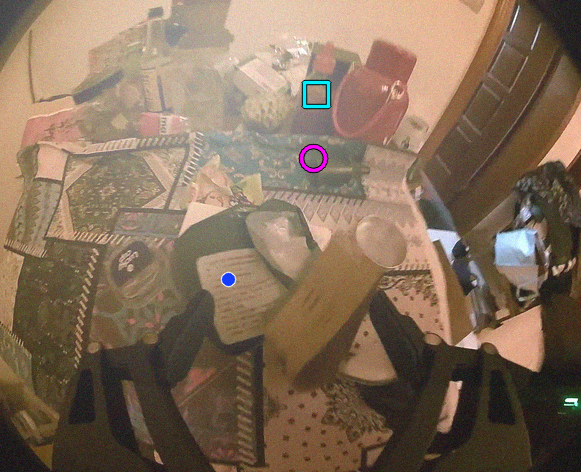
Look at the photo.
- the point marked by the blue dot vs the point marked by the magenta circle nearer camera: The point marked by the blue dot
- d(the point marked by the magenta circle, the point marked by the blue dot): 20 cm
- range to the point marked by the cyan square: 27 cm
